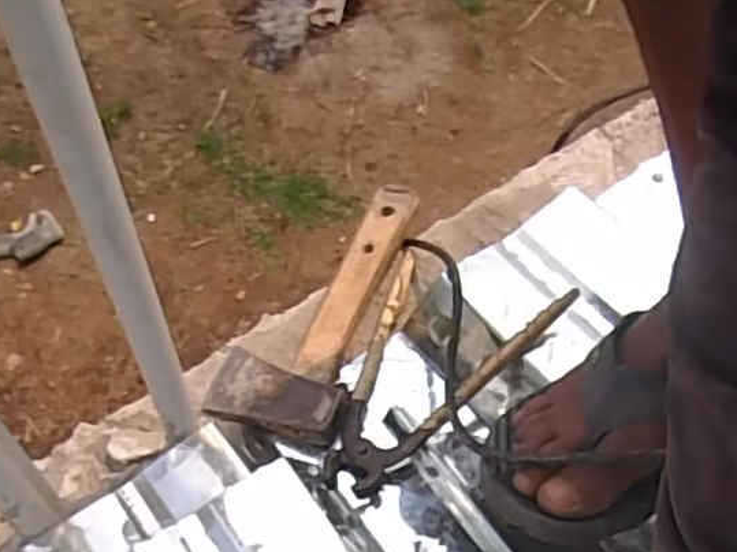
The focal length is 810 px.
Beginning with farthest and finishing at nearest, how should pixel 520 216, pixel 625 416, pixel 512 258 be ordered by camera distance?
pixel 520 216
pixel 512 258
pixel 625 416

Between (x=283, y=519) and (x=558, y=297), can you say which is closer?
(x=283, y=519)

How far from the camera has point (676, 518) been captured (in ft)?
0.983

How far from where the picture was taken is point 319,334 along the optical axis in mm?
597

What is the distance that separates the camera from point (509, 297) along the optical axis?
587 mm

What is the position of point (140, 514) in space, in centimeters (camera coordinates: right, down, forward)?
(-14.4, 15.0, 49.6)

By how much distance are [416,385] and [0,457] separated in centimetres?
29.7

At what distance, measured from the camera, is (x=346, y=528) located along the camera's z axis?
1.721 feet

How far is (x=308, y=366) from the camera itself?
57.9 centimetres

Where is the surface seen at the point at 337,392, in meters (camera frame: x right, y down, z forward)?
(-0.022, 0.082, 0.560)

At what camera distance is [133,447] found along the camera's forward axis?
55.0cm

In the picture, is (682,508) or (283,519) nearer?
(682,508)

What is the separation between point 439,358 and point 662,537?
334 mm

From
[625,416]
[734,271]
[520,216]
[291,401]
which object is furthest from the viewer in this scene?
[520,216]

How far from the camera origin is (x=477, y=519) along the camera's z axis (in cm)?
53.7

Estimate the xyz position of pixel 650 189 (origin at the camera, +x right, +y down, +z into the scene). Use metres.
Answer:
(0.238, -0.072, 0.712)

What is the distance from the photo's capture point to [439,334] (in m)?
0.604

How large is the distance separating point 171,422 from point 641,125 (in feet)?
1.616

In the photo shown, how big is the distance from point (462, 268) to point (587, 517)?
0.720 ft

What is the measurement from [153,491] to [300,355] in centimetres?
14.4

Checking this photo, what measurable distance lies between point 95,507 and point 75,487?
0.156 ft

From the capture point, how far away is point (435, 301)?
23.99 inches

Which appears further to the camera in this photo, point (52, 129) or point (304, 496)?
point (304, 496)
